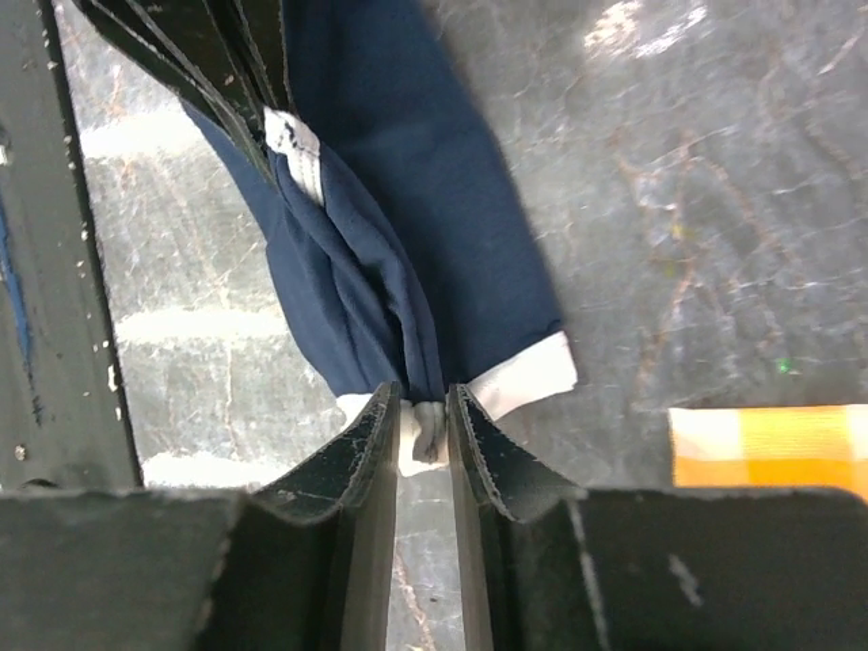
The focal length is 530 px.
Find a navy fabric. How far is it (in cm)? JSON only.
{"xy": [421, 244], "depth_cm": 17.9}
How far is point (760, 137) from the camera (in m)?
0.146
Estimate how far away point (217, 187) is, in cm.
21.8
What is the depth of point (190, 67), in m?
0.138
